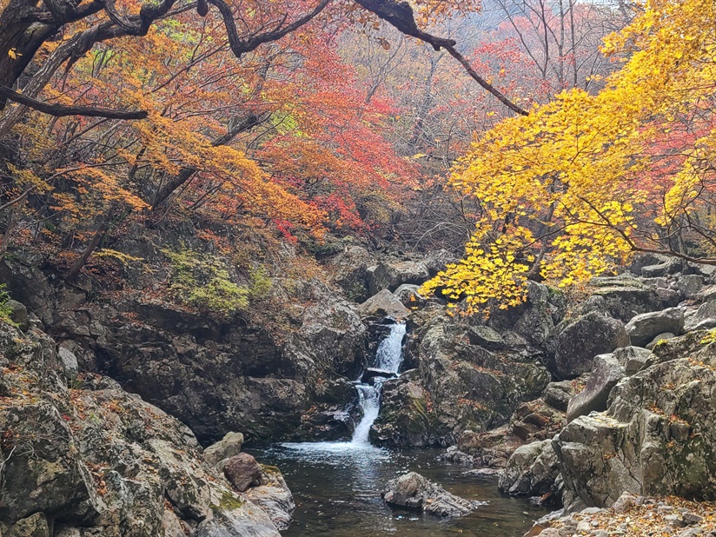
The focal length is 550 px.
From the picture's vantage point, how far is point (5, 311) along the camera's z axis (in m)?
10.5

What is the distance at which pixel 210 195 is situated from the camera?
1888 cm

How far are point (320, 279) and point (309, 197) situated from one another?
3563 millimetres

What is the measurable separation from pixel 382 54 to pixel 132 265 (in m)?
21.1

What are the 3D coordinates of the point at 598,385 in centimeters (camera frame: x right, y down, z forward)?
(533, 259, 1178)

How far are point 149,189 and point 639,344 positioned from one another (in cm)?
1653

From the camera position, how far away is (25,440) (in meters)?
6.21

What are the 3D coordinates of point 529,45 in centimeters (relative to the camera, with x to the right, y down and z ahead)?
(1139, -1474, 3554)

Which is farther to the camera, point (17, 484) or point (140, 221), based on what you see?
point (140, 221)

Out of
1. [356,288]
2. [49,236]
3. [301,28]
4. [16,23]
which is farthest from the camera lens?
[356,288]

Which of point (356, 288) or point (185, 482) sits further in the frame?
point (356, 288)

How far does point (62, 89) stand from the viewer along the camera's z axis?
1250 centimetres

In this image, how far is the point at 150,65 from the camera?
13.4 meters

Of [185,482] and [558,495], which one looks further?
[558,495]

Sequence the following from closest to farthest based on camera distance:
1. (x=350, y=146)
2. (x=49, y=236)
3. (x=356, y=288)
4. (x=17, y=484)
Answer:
(x=17, y=484)
(x=49, y=236)
(x=350, y=146)
(x=356, y=288)

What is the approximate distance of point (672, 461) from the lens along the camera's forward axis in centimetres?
739

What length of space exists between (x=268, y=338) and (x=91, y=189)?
698cm

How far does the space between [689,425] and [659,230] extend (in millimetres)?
21008

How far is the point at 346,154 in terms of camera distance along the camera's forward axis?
2157 cm

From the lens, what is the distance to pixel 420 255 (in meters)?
28.3

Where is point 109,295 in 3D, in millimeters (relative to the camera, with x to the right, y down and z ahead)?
(-7315, 812, 16929)

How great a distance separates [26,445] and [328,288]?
1696 centimetres

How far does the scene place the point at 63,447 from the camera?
21.4 feet
